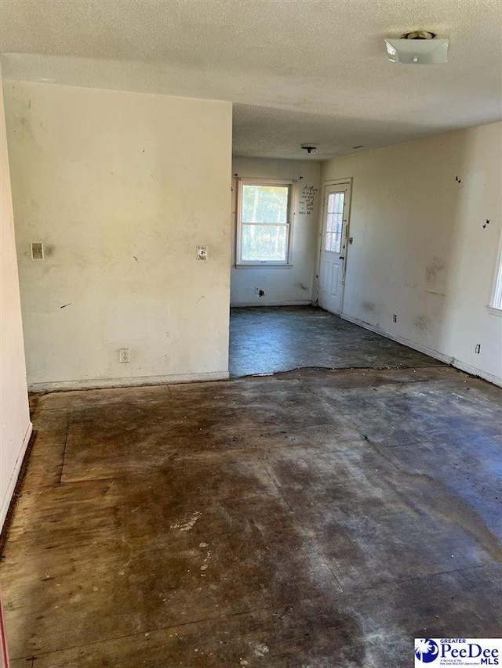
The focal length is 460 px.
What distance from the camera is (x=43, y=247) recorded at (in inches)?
145

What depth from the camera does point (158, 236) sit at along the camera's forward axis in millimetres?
3928

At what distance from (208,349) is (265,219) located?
13.2 feet

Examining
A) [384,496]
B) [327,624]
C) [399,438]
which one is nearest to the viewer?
[327,624]

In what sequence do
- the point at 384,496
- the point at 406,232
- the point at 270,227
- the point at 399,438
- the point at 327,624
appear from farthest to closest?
the point at 270,227, the point at 406,232, the point at 399,438, the point at 384,496, the point at 327,624

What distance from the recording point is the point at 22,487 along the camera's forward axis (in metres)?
2.55

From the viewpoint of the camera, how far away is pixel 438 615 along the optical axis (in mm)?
1819

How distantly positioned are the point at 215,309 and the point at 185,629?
2.82 metres

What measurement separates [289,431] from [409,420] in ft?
3.31

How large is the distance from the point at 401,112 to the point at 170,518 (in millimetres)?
3736

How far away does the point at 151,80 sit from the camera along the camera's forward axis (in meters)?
3.24

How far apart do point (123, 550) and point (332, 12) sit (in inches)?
104

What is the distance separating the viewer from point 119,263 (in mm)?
3893

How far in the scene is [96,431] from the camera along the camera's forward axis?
3.25 m

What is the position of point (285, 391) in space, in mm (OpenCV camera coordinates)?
(314, 516, 4125)

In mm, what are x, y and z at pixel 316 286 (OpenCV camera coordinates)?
(1160, -847, 8109)

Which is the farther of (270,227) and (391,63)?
(270,227)

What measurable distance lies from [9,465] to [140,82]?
2.72m

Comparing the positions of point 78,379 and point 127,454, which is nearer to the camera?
point 127,454

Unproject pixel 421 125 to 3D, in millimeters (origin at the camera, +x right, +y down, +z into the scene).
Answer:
(1688, -2064, 4531)

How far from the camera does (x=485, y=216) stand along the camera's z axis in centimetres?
446

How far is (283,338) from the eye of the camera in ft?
19.2

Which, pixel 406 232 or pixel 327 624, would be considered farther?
pixel 406 232
